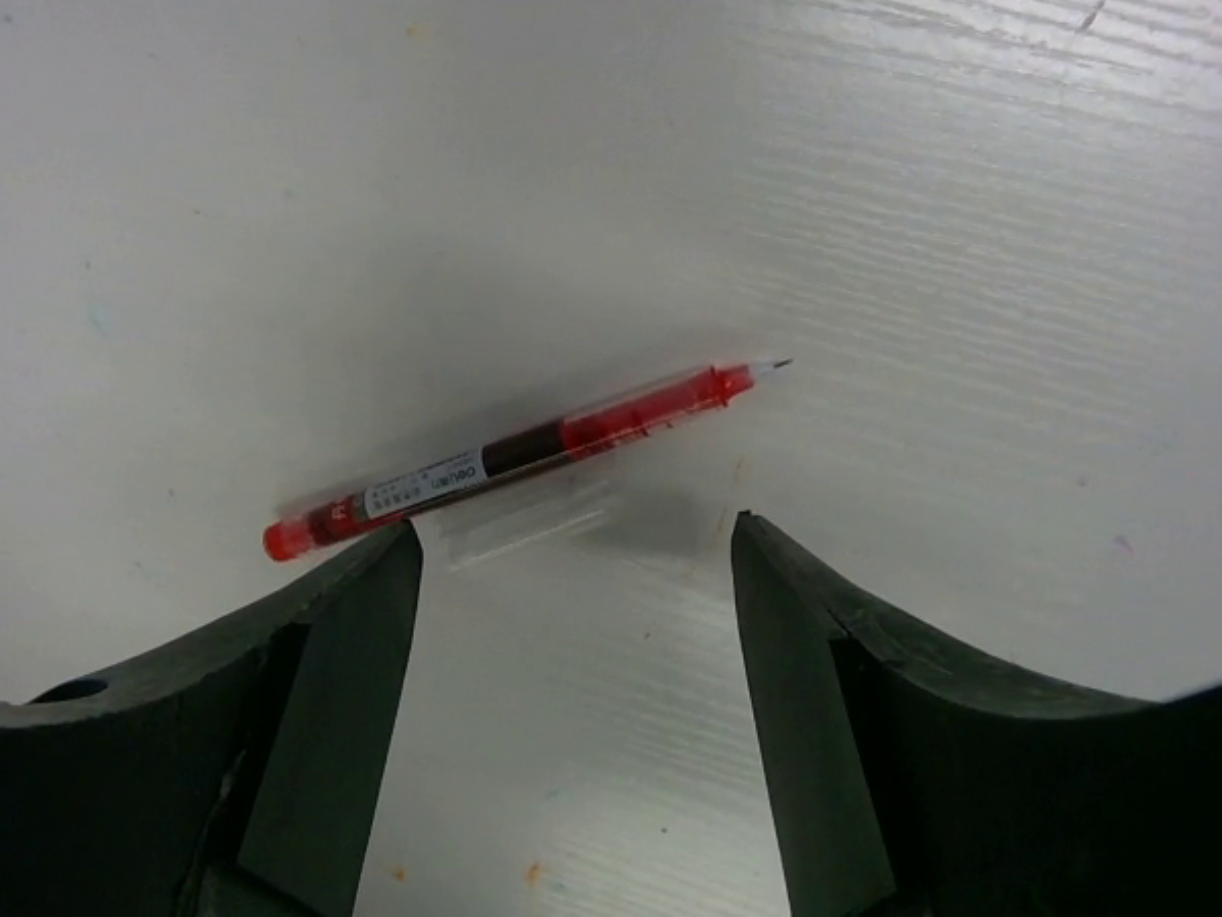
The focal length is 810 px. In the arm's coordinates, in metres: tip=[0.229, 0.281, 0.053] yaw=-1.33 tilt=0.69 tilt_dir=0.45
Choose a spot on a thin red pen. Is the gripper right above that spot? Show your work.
Thin red pen: pixel (528, 449)
Where the gripper would land: (602, 494)
Gap right in the picture ≈ -0.015 m
Gap up in the picture ≈ 0.011 m
Picture right, in the arm's axes = (cos(yaw), sin(yaw)) = (cos(-1.33), sin(-1.33)) = (0.238, -0.971)
Picture up, in the arm's axes = (-sin(yaw), cos(yaw)) = (0.971, 0.238)
Move = gap right * picture right + gap up * picture up = -0.015 * (0.238, -0.971) + 0.011 * (0.971, 0.238) = (0.007, 0.017) m
Goal = tip + move = (0.229, 0.281) + (0.007, 0.017) = (0.236, 0.298) m
Length of the move = sqrt(0.007^2 + 0.017^2) = 0.018 m
Lined up (within 0.02 m)? 0.018 < 0.02, so yes
